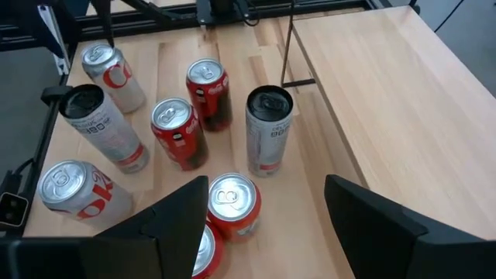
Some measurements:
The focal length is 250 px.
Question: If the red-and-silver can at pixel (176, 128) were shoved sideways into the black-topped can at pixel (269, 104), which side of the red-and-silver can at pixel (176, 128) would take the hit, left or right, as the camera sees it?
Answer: right

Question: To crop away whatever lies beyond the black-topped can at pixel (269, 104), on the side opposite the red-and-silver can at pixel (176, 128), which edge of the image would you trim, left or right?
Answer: right

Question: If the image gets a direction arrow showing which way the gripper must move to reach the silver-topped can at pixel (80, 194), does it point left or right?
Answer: left

